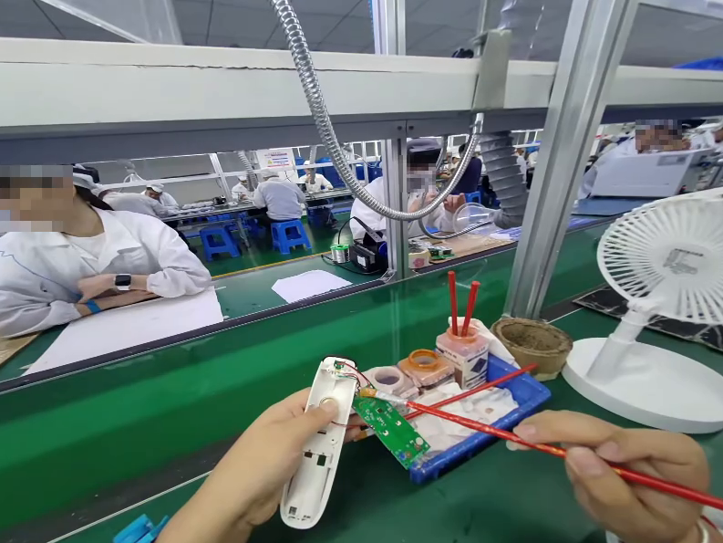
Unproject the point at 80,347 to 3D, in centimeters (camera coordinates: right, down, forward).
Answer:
(-62.0, 22.1, 56.1)

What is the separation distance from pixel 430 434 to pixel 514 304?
1.107ft

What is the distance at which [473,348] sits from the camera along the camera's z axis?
36.4 centimetres

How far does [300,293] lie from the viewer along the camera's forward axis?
75.9cm

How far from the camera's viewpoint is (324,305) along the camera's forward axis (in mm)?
660

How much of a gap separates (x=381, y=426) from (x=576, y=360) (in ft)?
1.138

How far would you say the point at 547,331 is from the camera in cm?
45.9

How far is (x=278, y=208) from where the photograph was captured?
346.3cm

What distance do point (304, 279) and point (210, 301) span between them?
28.0 cm

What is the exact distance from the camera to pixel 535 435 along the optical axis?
7.21 inches

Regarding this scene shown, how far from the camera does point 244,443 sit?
0.185 m

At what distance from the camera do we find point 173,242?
2.612ft

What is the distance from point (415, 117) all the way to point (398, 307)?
2.067 ft

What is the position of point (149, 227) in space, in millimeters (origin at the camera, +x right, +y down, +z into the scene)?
(-618, -168, 775)

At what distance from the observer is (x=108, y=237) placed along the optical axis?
731mm

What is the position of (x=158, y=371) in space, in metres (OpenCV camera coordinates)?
(-0.379, 0.247, 0.487)

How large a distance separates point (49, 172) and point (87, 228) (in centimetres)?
18.4
